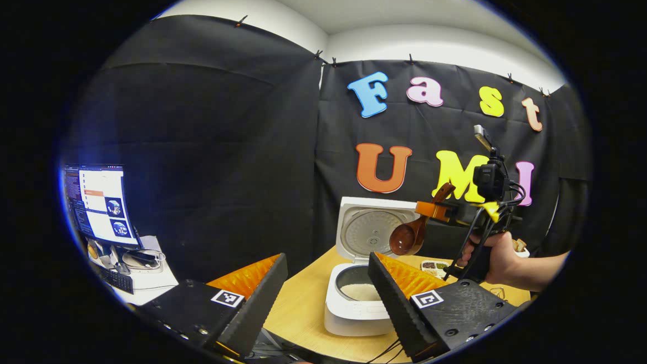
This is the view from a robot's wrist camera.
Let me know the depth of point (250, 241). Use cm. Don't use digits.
seventy-five centimetres

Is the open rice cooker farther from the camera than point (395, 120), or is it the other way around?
point (395, 120)

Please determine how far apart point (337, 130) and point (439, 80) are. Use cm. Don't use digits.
seventy-four centimetres

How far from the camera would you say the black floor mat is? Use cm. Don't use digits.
no black floor mat in this image

